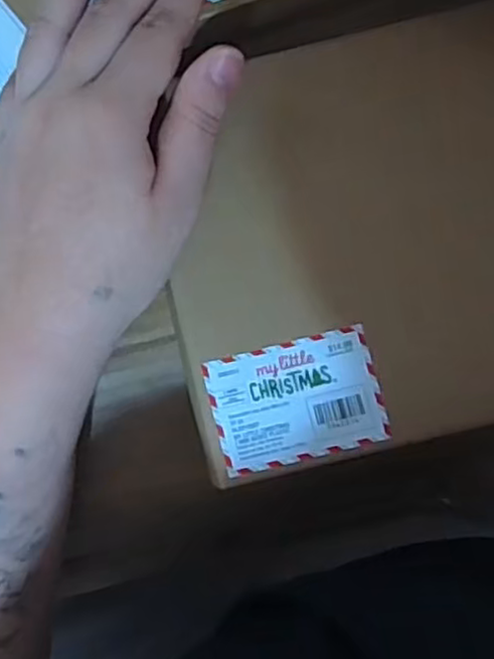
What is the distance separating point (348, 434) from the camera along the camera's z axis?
275mm

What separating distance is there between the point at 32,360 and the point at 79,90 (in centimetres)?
9.7

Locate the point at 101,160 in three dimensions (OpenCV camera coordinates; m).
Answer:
(-0.051, -0.059, 0.228)

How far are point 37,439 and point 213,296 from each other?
0.283 ft

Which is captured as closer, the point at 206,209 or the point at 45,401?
the point at 45,401

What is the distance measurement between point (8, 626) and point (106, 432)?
0.09m

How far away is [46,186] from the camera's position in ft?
0.77

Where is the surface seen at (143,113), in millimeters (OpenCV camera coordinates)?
(-37, -77, 235)

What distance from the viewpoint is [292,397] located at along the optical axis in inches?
10.72

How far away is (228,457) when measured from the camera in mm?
270

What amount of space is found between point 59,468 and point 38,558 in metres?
0.04

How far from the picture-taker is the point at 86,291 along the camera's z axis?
0.764 ft

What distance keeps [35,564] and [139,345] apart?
9.9 cm

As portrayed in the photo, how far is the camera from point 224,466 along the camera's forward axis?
0.888 feet

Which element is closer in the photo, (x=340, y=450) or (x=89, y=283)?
(x=89, y=283)

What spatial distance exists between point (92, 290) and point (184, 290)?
47 mm

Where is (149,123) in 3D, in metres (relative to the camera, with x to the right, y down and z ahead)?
(-0.036, -0.075, 0.239)

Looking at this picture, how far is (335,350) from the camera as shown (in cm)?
27.3

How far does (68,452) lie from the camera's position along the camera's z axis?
25.7 centimetres

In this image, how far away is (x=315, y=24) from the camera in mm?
286
